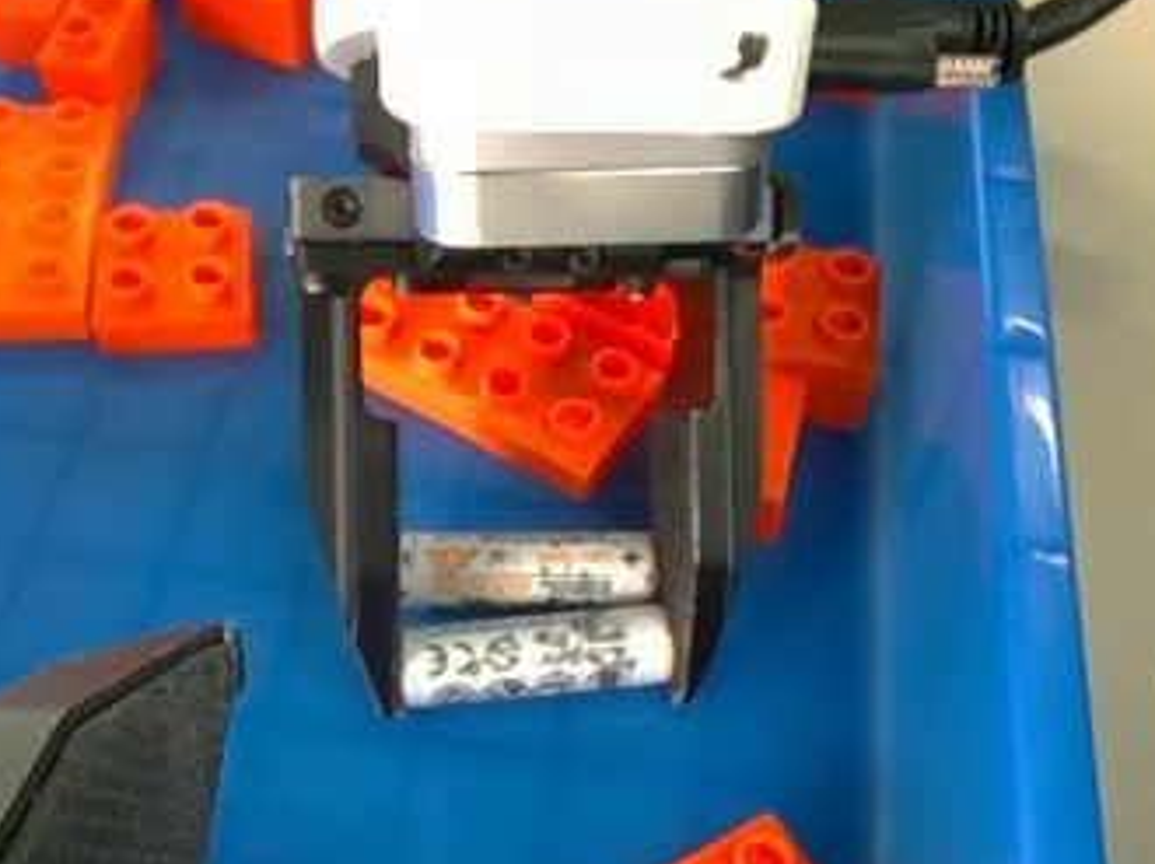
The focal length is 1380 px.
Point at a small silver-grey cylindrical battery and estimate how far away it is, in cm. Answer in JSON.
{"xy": [505, 659], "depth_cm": 22.6}
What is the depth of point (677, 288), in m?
0.225
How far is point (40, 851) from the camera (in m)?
0.068
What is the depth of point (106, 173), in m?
0.278
